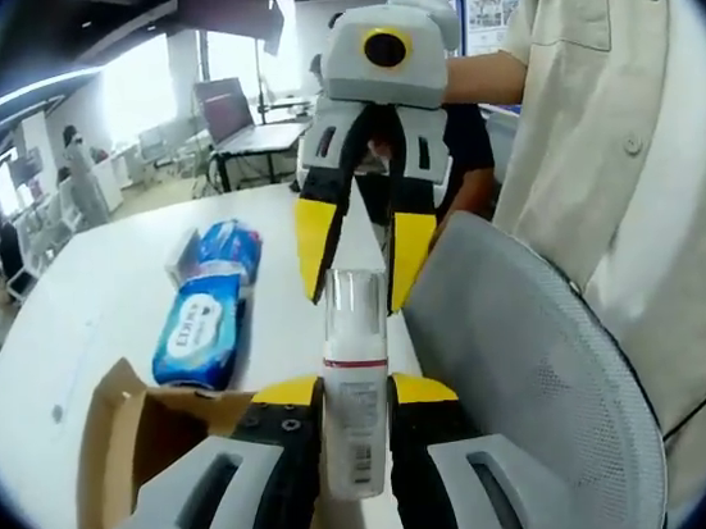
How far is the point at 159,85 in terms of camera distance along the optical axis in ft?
9.74

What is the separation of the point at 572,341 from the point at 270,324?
1.156 feet

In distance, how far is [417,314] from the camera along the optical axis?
1.171 feet

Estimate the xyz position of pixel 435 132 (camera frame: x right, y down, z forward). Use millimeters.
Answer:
(49, -79, 143)

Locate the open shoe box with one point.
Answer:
(128, 445)

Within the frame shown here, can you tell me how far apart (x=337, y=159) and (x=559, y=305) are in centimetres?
21.5

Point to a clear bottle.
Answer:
(356, 386)

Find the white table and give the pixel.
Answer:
[90, 323]

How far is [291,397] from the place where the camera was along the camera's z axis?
8.8 centimetres

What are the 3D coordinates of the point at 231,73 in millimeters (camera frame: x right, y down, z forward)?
(-2000, -3079, 3261)

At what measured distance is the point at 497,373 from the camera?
23.8 centimetres

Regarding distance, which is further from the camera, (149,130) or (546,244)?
(149,130)

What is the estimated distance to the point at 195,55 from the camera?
2.91m

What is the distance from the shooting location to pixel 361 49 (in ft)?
0.37

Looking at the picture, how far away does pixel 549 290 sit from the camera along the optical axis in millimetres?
196

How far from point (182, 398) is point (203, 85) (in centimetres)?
86.3

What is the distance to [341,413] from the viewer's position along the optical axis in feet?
0.35

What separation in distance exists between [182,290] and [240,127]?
74.7 centimetres

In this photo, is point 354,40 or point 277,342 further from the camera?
point 277,342

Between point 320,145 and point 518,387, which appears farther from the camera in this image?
point 518,387
